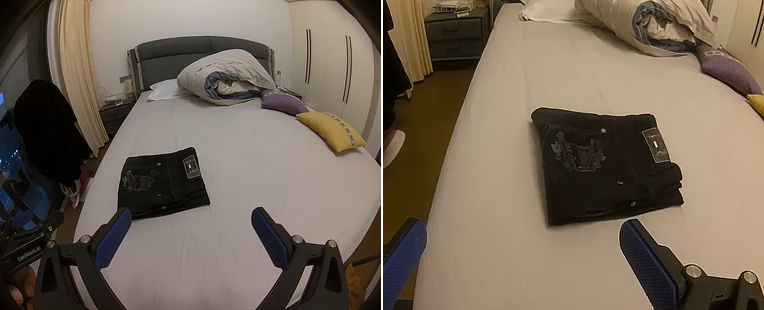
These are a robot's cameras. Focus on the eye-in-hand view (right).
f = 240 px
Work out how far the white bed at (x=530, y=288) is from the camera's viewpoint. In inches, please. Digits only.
10.7
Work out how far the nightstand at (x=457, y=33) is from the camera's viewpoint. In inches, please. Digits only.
54.8
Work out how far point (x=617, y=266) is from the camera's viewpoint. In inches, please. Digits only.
12.3
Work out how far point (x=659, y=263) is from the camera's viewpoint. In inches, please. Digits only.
3.3
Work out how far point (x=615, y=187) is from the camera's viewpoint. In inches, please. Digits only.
15.0
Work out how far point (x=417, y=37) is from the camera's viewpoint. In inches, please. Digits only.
50.3
